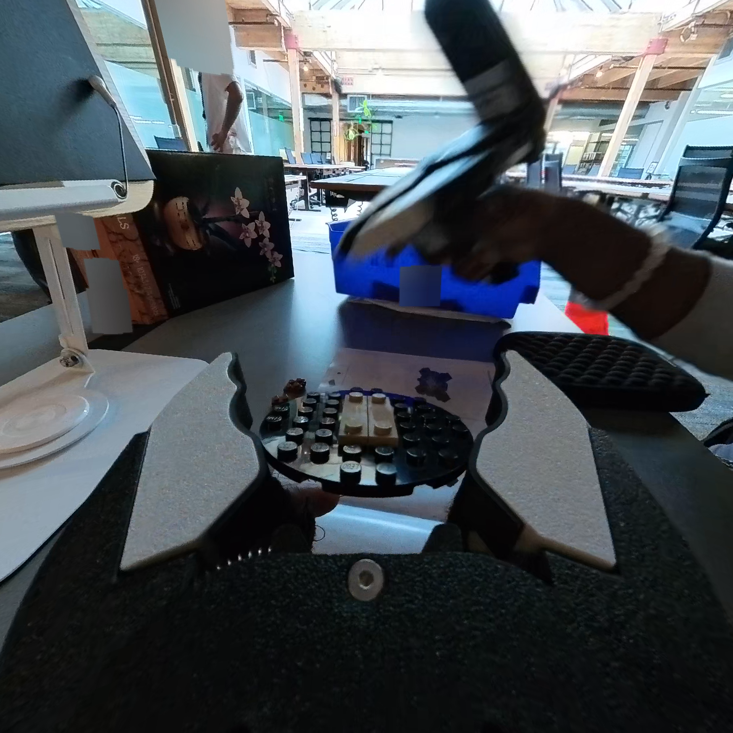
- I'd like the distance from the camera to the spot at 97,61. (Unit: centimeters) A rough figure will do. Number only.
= 24
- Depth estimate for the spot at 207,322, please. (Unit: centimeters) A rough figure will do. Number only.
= 41
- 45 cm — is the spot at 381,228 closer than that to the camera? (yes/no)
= yes
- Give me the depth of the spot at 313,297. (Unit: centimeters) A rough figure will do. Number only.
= 50
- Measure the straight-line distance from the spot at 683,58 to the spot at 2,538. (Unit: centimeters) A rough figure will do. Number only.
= 863
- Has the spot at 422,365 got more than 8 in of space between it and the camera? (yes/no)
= yes
